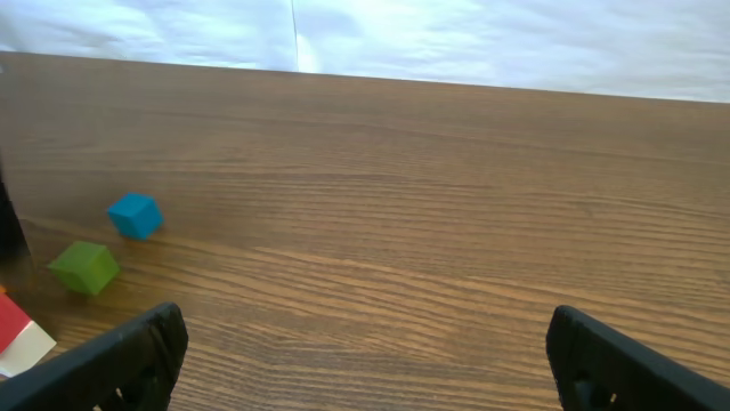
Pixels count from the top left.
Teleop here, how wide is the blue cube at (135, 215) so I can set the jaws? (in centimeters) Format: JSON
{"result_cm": 3.8}

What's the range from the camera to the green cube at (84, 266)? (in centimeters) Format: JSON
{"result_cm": 26.0}

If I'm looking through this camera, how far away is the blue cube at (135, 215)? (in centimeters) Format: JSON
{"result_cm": 30.3}

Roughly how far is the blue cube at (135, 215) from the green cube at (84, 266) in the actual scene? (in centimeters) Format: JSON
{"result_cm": 5.6}

